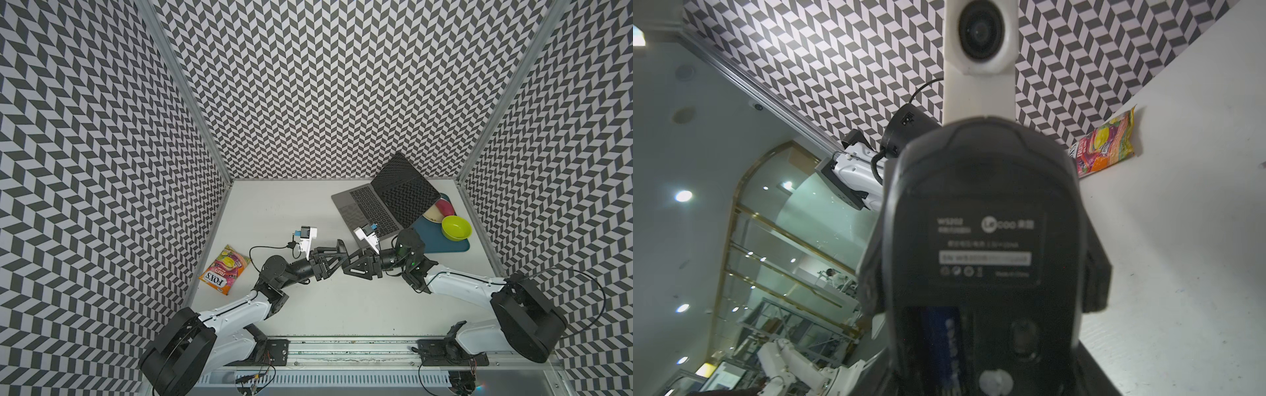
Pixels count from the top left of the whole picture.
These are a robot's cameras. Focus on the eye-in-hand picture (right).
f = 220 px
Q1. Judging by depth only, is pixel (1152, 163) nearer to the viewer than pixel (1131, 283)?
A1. no

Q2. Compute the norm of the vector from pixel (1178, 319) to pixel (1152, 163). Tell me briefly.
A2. Looks like 20.8 cm.

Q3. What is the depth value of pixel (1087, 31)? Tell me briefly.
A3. 45.1 cm from the camera.

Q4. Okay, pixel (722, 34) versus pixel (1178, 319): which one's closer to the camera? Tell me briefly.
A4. Pixel (1178, 319) is nearer.

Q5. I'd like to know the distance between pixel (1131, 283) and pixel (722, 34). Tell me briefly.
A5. ~89.5 cm

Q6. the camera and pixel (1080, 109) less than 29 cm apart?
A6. no

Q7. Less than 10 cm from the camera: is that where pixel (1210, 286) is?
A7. no

